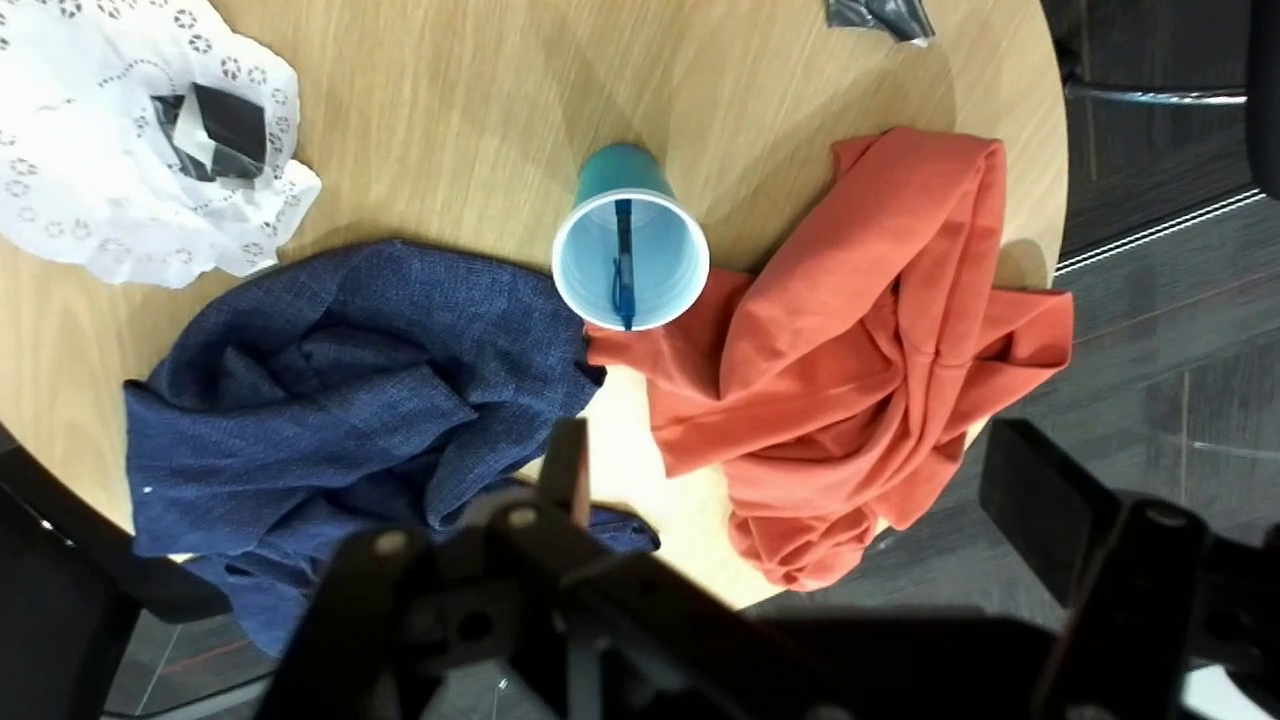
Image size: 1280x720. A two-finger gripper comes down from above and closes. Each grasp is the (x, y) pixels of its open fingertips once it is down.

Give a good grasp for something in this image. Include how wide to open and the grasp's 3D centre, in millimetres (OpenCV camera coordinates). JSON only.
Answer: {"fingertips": [[184, 70], [263, 188]], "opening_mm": 83, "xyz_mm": [-276, -151, 483]}

